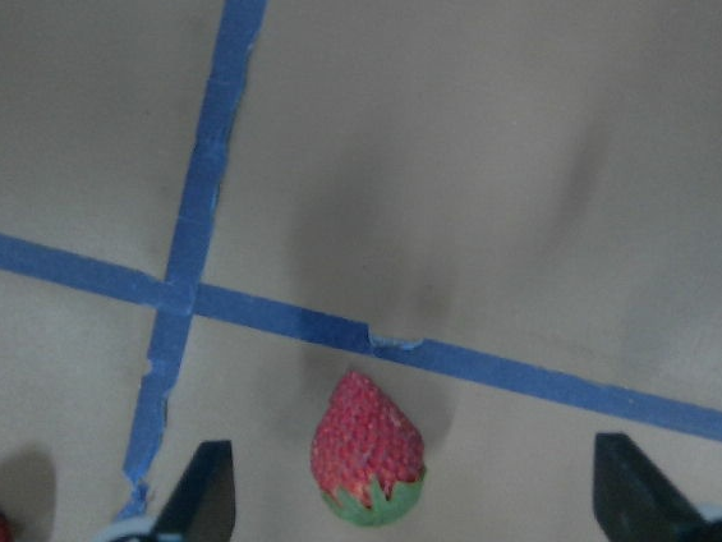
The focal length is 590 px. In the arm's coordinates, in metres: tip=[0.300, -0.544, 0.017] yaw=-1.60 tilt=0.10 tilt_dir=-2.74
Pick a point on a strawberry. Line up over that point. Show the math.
Strawberry: at (367, 445)
Where the gripper would land: (409, 451)
Offset right in the image ≈ -0.011 m
Offset up in the image ≈ 0.007 m
Image right, in the arm's axes = (cos(yaw), sin(yaw)) = (cos(-1.60), sin(-1.60)) = (-0.029, -1.000)
Image up, in the arm's axes = (-sin(yaw), cos(yaw)) = (1.000, -0.029)
Move = offset right × image right + offset up × image up = -0.011 × (-0.029, -1.000) + 0.007 × (1.000, -0.029) = (0.007, 0.011) m
New position = tip + move = (0.300, -0.544) + (0.007, 0.011) = (0.307, -0.533) m
Length of the move = √(0.007² + 0.011²) = 0.013 m
Lined up to begin with (within 0.02 m)? 0.013 < 0.02, so yes
